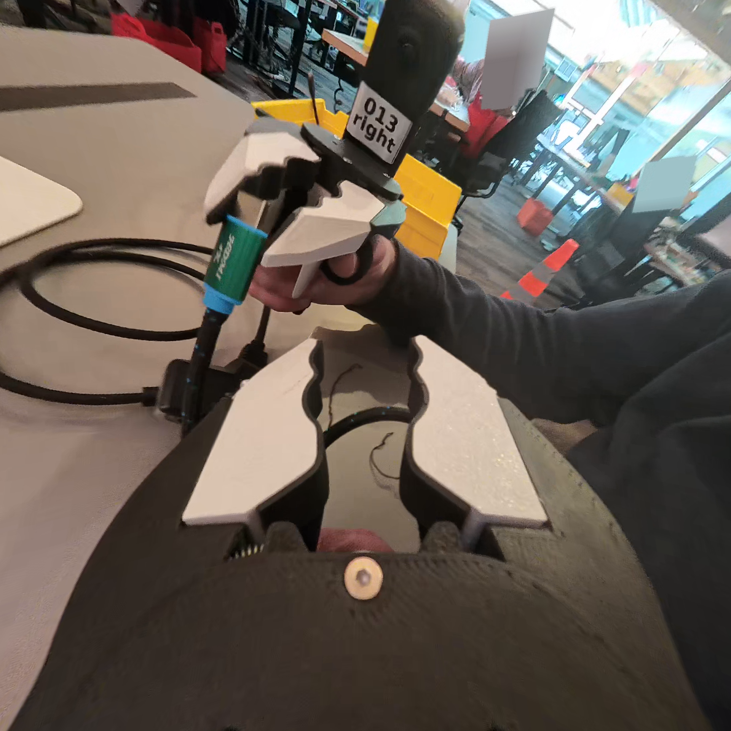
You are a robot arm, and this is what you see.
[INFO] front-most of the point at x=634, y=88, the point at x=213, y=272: The point at x=213, y=272.
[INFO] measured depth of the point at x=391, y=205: 19 cm.
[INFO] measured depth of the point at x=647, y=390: 29 cm.
